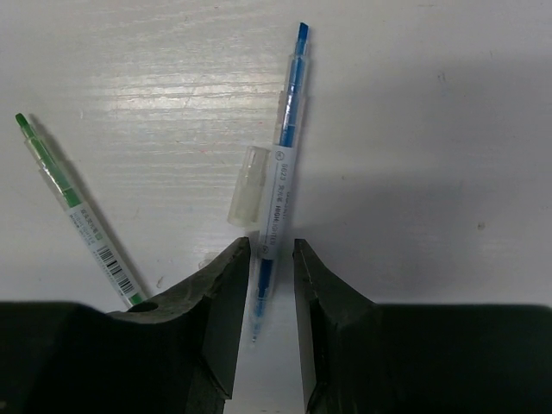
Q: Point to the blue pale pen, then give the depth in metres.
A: (285, 164), 0.14 m
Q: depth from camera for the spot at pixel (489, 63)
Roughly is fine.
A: 0.12 m
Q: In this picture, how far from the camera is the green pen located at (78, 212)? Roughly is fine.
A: 0.15 m
